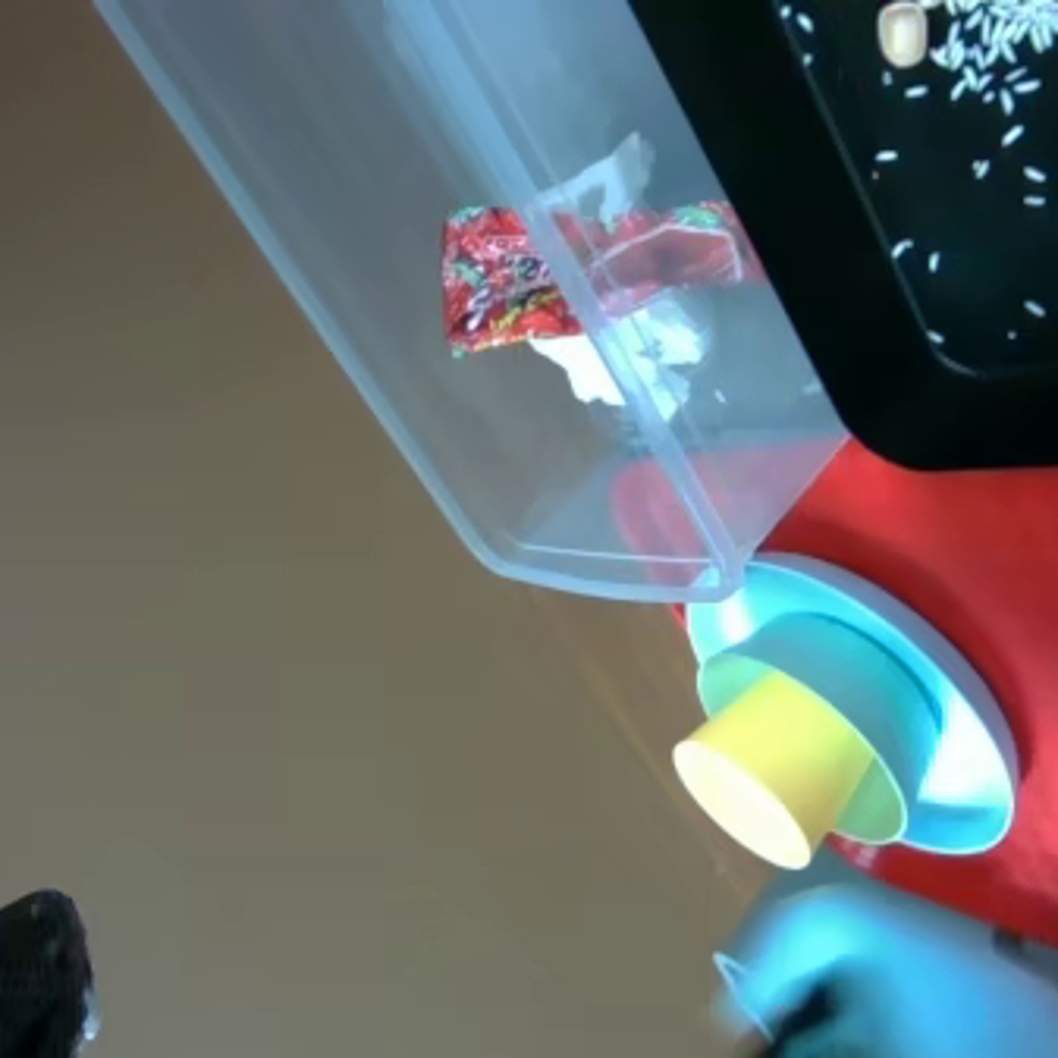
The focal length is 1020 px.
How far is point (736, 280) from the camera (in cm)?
34.2
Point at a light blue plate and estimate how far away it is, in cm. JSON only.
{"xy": [955, 805], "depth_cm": 47.4}
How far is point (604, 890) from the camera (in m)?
0.79
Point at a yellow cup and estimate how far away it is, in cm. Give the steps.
Pixel: (777, 758)
Opposite edges: (715, 713), (836, 818)
Apparent span = sqrt((836 - 715)^2 + (818 - 713)^2) = 160 px
Real span: about 6.9 cm
Depth = focal length * real span / apparent span = 1020 * 6.9 / 160 = 44.0 cm
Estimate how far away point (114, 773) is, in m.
0.60
